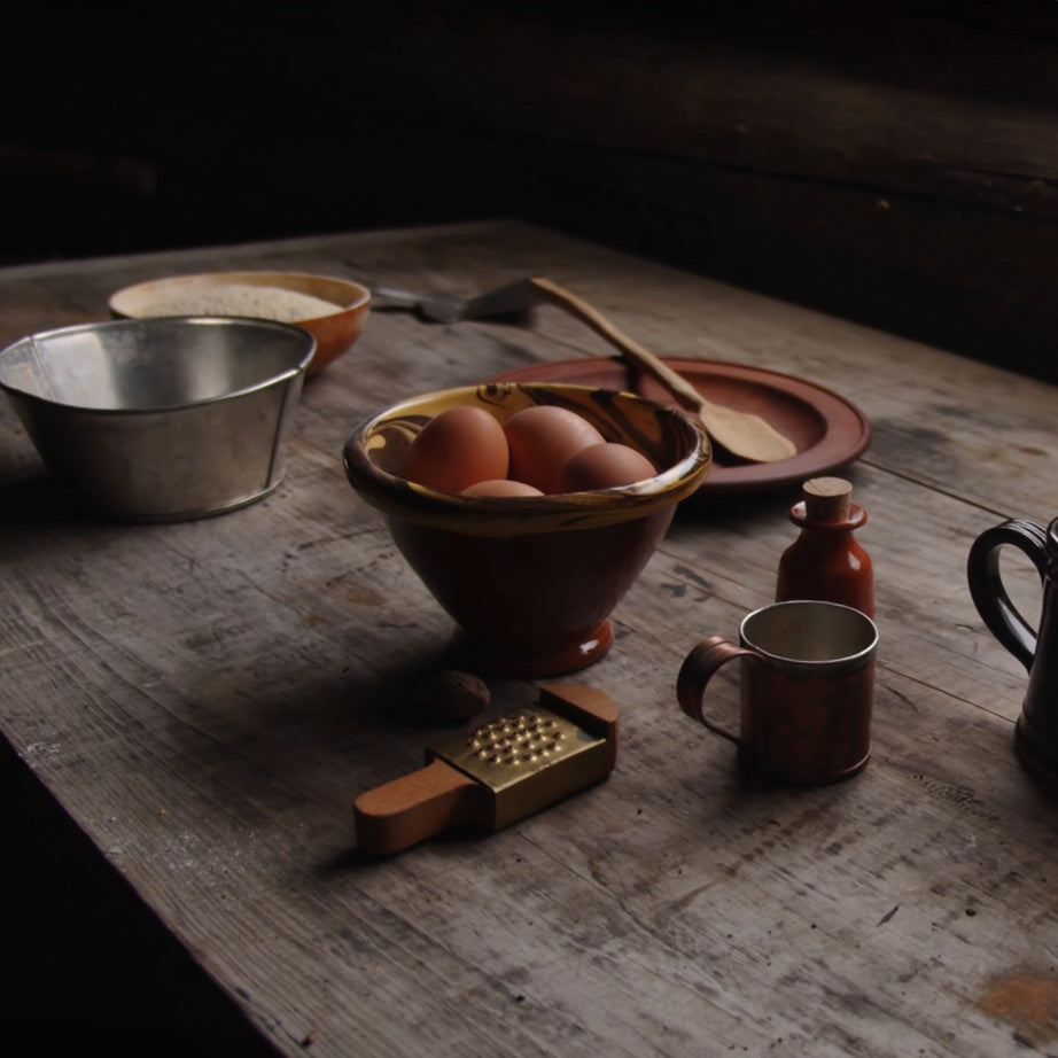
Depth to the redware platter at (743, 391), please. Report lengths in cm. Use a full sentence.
The redware platter at (743, 391) has a depth from the camera of 132.6 cm.
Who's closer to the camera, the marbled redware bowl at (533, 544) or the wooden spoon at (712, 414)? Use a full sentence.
Of the marbled redware bowl at (533, 544) and the wooden spoon at (712, 414), the camera is closer to the marbled redware bowl.
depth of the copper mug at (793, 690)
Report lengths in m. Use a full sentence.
The copper mug at (793, 690) sits 0.900 m from the camera.
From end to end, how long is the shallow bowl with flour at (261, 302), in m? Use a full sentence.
Based on the photo, the length of the shallow bowl with flour at (261, 302) is estimated at 0.178 m.
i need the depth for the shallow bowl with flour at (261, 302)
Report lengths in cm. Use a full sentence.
The distance between the lens and the shallow bowl with flour at (261, 302) is 138.8 cm.
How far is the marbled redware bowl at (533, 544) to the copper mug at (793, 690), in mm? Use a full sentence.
A straight line from the marbled redware bowl at (533, 544) to the copper mug at (793, 690) would be 136 mm long.
